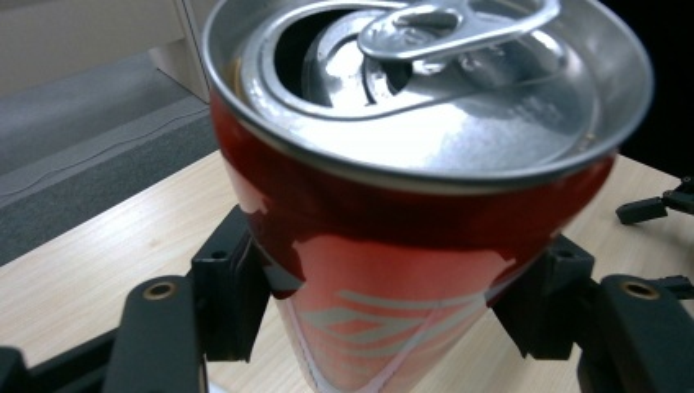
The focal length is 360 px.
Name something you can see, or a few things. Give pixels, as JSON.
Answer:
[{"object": "can", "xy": [393, 246]}]

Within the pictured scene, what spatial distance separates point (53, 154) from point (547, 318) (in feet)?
6.258

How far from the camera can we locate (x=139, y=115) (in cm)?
167.8

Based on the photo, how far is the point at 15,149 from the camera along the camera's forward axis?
4.908 feet

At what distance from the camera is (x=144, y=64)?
6.633 ft

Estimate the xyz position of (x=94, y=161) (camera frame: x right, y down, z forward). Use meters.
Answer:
(-1.039, -0.146, 1.448)

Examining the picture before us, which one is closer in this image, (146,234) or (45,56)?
(146,234)

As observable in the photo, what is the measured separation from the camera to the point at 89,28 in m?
1.273

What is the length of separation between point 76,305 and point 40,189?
1.366 metres

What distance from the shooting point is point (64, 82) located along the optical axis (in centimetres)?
188.3

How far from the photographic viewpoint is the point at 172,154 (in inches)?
58.20

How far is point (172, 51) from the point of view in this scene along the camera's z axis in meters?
1.717

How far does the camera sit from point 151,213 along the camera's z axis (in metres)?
0.405

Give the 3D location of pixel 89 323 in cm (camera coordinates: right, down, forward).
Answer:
(-23.1, 11.3, 31.5)

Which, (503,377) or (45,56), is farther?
(45,56)

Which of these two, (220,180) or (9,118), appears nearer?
(220,180)

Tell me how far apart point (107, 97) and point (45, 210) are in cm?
77.6
